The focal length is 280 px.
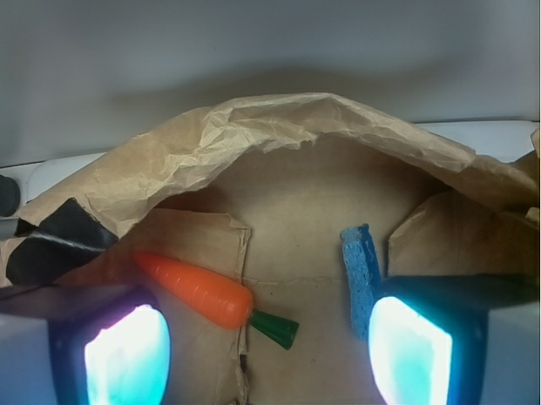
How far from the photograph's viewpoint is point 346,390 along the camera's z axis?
7.71 inches

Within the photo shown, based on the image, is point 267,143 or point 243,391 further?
point 243,391

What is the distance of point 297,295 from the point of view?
199 mm

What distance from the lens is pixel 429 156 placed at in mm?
101

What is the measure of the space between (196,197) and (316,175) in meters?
0.086

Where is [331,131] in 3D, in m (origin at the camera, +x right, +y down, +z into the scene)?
(0.030, -0.030, 0.110)

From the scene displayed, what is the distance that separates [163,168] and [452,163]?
107 mm

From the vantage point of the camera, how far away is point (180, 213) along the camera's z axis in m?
0.198

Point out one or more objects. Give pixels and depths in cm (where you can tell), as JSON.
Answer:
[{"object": "brown paper bag", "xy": [280, 144]}, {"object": "blue sponge", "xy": [361, 274], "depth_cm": 17.6}, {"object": "carrot", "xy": [199, 289], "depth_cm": 18.3}]

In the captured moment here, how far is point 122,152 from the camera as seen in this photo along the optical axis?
0.353 feet

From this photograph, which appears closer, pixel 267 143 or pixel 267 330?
pixel 267 143

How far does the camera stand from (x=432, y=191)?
187mm

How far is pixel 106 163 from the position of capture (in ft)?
0.350

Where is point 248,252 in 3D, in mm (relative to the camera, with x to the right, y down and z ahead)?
(-6, 33, 200)

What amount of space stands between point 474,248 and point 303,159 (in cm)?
13.1

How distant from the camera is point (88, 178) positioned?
10.4 cm

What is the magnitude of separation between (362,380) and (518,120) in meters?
0.222

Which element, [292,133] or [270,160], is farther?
[270,160]
